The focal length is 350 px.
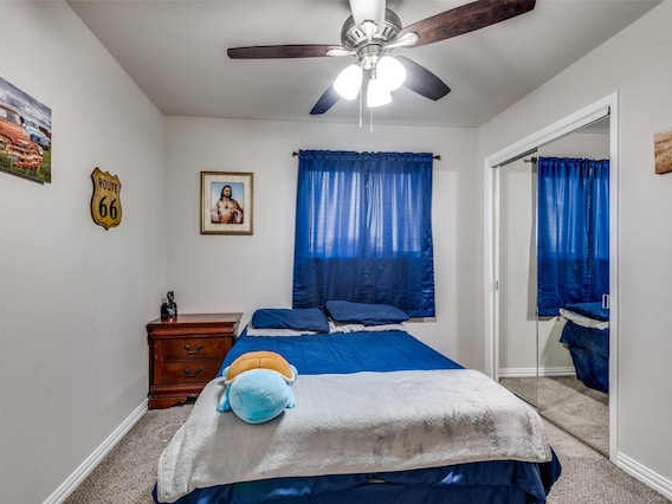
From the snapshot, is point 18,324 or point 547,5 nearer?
point 18,324

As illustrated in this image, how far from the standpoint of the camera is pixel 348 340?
2.68 m

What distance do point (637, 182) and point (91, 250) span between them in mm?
3180

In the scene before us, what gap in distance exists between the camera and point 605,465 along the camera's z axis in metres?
2.12

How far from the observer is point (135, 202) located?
268 cm

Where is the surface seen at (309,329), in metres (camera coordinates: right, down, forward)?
(-0.22, 0.64, 2.89)

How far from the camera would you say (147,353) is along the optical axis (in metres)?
2.84

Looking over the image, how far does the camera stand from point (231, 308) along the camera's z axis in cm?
337

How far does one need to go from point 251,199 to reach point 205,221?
0.49 meters

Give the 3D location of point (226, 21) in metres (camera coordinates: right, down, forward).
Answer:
(-0.62, -1.29, 1.95)

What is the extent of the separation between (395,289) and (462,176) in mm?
1381

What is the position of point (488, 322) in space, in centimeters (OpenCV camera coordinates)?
(149, 69, 347)

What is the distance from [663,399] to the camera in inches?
73.7

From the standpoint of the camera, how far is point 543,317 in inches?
119

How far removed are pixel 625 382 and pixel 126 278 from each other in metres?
3.28

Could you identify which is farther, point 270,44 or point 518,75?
point 518,75

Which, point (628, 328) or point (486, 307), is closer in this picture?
point (628, 328)

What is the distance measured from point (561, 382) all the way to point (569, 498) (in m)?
1.13

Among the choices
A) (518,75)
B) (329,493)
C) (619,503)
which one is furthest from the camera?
(518,75)

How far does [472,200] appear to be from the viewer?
3724 millimetres

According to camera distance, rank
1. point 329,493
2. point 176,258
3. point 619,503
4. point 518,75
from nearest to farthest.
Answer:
point 329,493, point 619,503, point 518,75, point 176,258

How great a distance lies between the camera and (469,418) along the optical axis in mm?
1499

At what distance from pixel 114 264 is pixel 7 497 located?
131 cm
